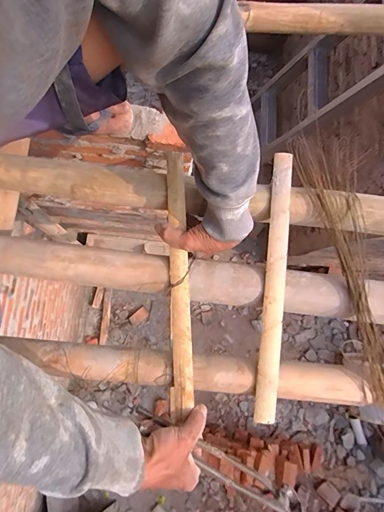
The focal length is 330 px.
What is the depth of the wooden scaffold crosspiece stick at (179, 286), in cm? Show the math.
Endpoints: (177, 151), (182, 420)
Actual size ≈ 41.1 cm
Size in the image = √((182 − 177)² + (420 − 151)²) = 269 px
Depth = focal length × actual size / size in the image = 330 × 41.1 / 269 = 50.4 cm
